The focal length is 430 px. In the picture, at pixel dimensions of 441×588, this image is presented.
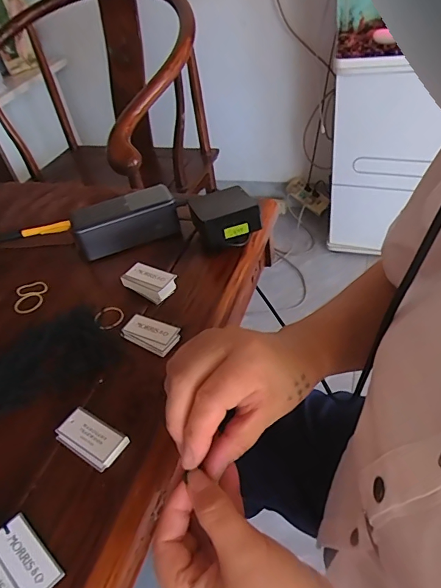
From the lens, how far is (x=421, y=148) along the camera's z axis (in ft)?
4.081

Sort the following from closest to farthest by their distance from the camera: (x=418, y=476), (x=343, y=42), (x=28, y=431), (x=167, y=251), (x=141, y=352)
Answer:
(x=418, y=476) → (x=28, y=431) → (x=141, y=352) → (x=167, y=251) → (x=343, y=42)

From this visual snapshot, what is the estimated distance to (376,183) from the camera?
1.373 m

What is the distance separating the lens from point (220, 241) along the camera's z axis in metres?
0.497

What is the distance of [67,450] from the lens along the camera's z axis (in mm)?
350

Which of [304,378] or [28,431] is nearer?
[304,378]

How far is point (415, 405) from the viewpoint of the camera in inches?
8.82

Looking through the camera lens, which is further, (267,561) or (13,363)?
(13,363)

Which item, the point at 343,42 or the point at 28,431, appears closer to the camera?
the point at 28,431

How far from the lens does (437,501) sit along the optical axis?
0.630 ft

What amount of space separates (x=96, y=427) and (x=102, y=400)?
0.038 metres

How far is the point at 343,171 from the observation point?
55.48 inches

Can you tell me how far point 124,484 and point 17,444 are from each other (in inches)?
4.25

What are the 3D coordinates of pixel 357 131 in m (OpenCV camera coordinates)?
(0.416, -0.494, 1.290)

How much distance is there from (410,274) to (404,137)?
116.6 cm

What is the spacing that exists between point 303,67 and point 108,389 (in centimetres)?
139.5

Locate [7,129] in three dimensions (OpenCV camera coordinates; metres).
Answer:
(-0.674, -0.518, 1.343)

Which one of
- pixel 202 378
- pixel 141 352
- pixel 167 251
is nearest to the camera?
pixel 202 378

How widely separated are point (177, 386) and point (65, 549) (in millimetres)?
154

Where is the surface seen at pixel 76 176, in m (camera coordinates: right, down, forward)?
(-0.491, -0.400, 1.452)

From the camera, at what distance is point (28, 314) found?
48.5cm

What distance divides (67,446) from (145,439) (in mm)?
64

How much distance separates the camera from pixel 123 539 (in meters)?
0.305
